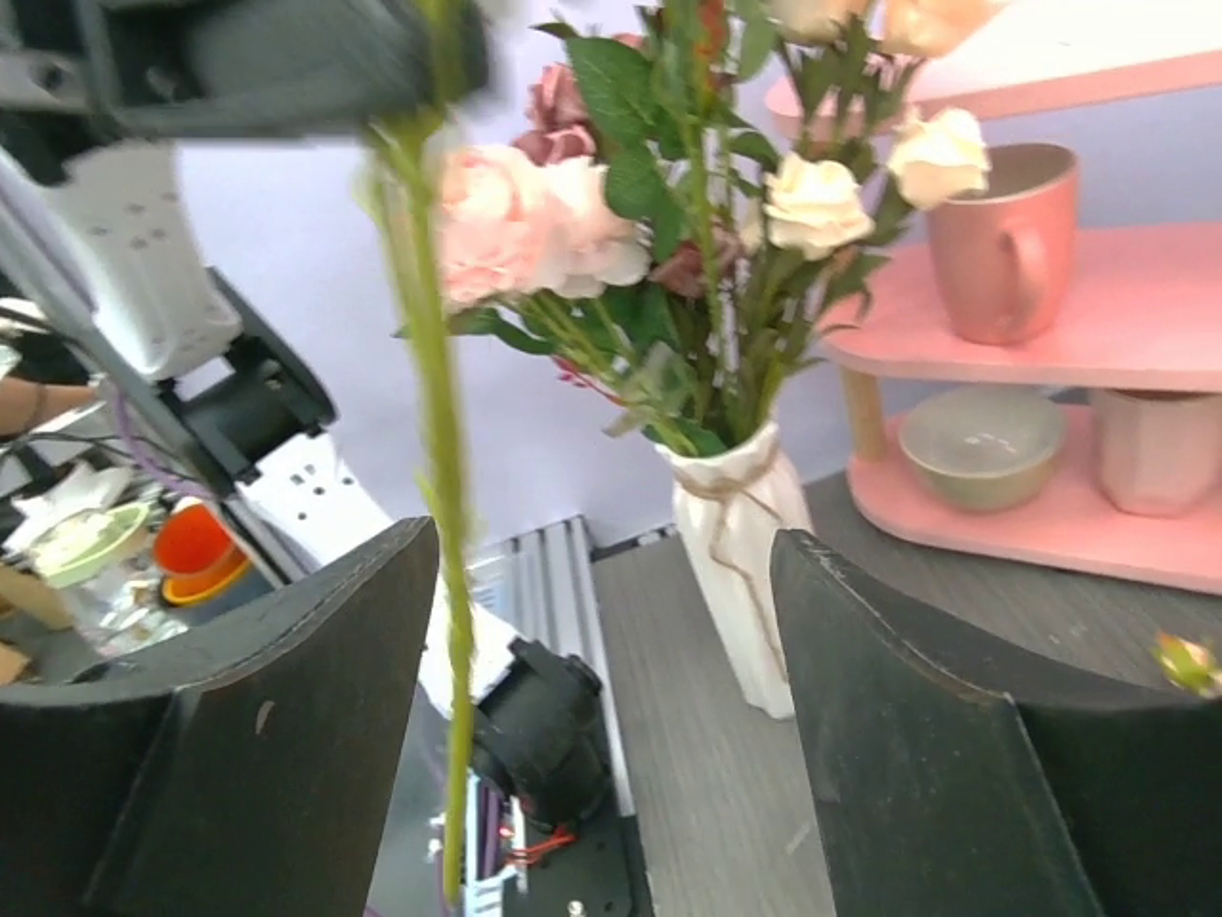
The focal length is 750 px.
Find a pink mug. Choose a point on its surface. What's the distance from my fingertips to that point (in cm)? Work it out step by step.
Where the fingertips would meet: at (599, 548), depth: about 14.9 cm
Pink mug: at (1003, 239), depth: about 41.4 cm
Forward = object depth - fingertip depth = 41.4 - 14.9 = 26.5 cm
Right of the fingertips: about 22.0 cm
Down from the fingertips: about -13.9 cm
Straight-line distance = sqrt(forward^2 + right^2 + down^2) = sqrt(26.5^2 + 22.0^2 + (-13.9)^2) = 37.1 cm
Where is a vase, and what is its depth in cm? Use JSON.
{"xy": [739, 495], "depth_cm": 42.2}
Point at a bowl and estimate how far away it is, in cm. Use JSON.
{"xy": [986, 444], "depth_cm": 59.6}
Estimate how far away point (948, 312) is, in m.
0.499
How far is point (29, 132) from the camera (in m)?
0.271
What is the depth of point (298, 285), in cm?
64.3
